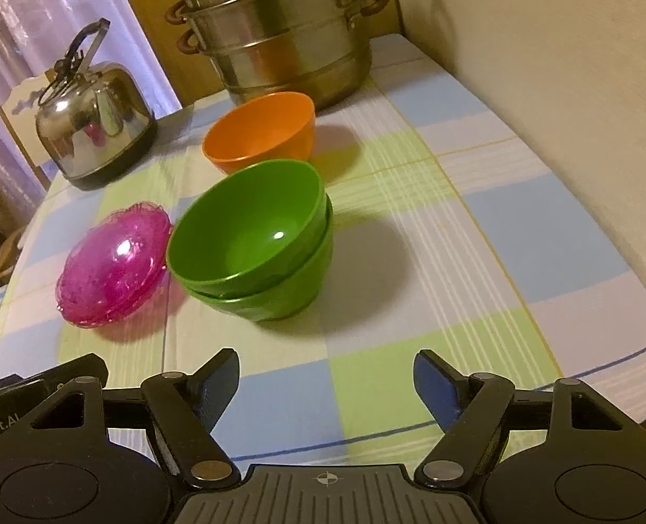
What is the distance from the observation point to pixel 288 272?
0.951ft

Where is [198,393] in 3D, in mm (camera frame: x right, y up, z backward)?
(-32, -34, -94)

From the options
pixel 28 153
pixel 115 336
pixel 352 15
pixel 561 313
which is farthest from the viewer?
pixel 28 153

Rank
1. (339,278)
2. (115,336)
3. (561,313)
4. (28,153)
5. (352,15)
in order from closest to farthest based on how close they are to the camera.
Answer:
(561,313), (339,278), (115,336), (352,15), (28,153)

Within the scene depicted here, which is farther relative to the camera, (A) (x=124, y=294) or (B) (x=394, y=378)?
(A) (x=124, y=294)

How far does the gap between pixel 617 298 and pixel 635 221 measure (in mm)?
72

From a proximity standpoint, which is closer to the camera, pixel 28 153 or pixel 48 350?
pixel 48 350

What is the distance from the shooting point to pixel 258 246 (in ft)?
1.312

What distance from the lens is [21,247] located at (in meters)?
1.335

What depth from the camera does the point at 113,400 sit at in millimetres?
81

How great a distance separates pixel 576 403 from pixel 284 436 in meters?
0.256

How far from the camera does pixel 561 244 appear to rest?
325 mm

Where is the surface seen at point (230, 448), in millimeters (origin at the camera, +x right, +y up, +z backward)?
(-77, -155, -296)

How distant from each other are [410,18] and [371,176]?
446 millimetres

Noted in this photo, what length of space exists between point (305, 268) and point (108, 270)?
1.053ft

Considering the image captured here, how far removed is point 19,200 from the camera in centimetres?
169.3

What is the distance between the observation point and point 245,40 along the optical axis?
1.582ft

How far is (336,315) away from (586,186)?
0.290m

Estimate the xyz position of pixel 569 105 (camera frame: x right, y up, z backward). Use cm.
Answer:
(24.7, 15.7, -31.7)

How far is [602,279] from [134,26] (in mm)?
1755

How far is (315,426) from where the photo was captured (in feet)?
0.953

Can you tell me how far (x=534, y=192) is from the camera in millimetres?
373

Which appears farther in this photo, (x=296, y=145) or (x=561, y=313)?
(x=296, y=145)
